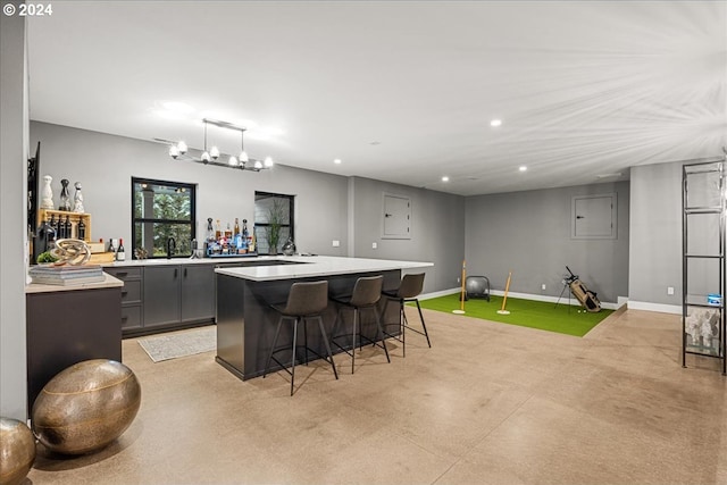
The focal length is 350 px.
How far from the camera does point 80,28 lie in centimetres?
228

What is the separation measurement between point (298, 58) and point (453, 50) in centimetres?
112

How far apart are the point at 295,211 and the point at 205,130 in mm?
2385

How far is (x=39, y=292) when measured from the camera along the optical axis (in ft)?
6.92

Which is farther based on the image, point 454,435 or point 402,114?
point 402,114

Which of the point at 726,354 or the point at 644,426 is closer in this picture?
the point at 644,426

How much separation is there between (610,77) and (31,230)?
5375 millimetres

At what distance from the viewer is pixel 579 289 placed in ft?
23.4

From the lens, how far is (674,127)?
4031 mm

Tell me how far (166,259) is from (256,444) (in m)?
3.68

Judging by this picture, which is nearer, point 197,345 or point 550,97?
point 550,97

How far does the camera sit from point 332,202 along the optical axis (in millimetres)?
6996

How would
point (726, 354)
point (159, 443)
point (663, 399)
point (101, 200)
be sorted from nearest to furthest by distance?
point (159, 443) < point (663, 399) < point (726, 354) < point (101, 200)

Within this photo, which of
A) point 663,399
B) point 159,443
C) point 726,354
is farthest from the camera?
point 726,354

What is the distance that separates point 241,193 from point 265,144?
1155 mm

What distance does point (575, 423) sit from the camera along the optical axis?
2.46 meters

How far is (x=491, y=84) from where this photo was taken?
3014 mm

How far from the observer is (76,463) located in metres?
1.95

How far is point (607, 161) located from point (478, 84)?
3938 millimetres

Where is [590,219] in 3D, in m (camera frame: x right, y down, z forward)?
(4.96, -0.50, 7.76)

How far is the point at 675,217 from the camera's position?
5633mm

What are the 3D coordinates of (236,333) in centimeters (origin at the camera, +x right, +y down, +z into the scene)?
(-116, 83, 324)

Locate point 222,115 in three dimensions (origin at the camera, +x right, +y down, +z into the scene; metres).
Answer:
(-1.52, -1.36, 3.80)
